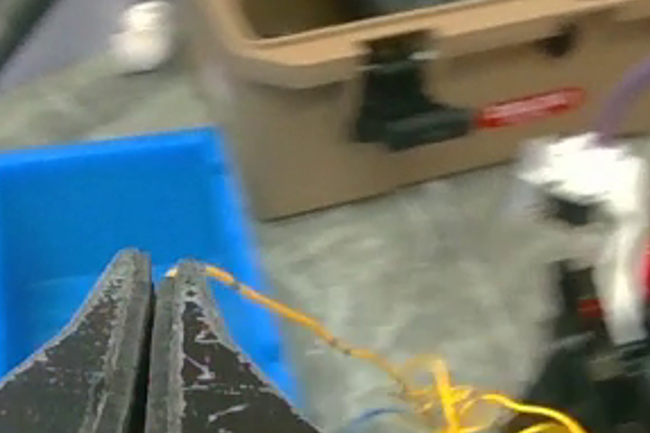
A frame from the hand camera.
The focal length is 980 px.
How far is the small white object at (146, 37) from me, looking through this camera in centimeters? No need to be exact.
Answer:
80 centimeters
